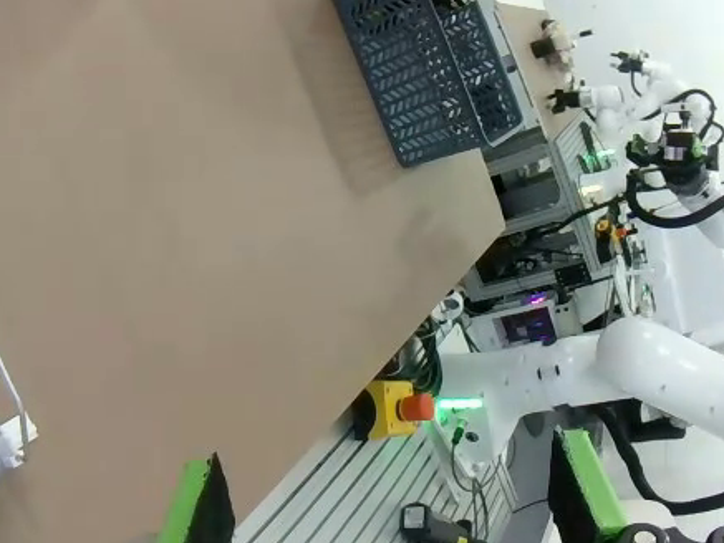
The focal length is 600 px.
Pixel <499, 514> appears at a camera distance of 109.4 centimetres.
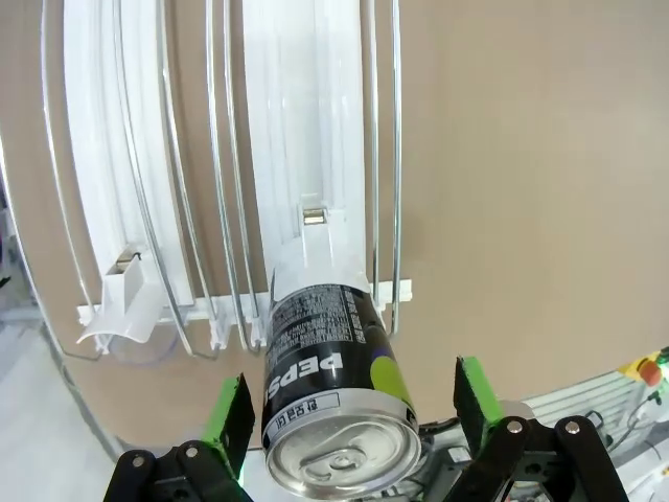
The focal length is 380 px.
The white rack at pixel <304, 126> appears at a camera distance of 20.9 centimetres.
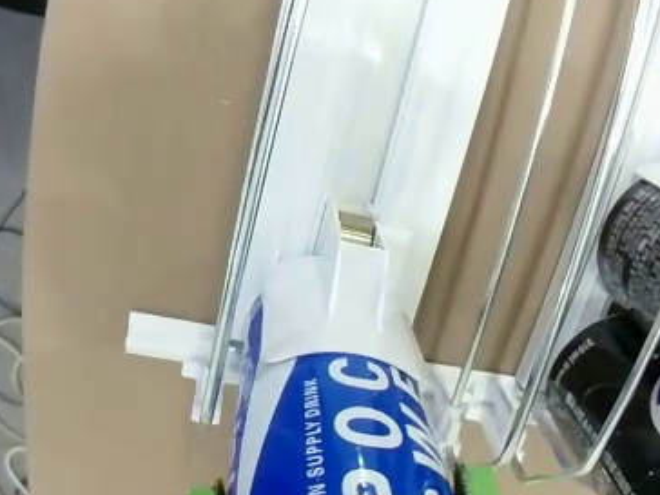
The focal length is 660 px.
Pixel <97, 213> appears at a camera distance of 22.5 centimetres.
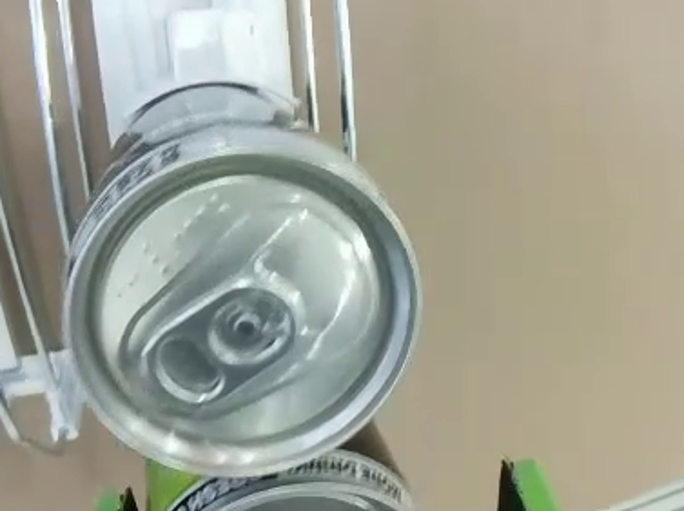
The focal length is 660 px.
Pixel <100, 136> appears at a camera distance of 22.1 centimetres.
